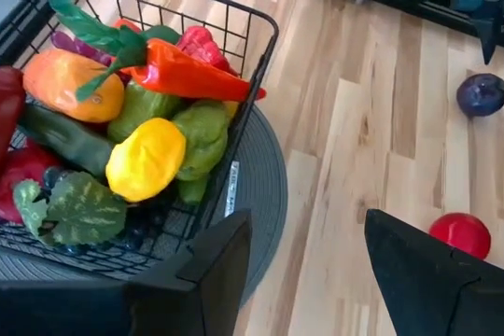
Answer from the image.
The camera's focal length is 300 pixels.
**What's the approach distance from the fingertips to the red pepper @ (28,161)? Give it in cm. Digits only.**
13.5

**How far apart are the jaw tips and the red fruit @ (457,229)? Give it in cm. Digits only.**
30.5

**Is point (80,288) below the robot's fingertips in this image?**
yes

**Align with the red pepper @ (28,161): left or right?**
left

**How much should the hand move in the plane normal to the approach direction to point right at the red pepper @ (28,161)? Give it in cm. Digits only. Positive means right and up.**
-22.2, -2.1

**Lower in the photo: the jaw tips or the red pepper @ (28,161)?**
the jaw tips

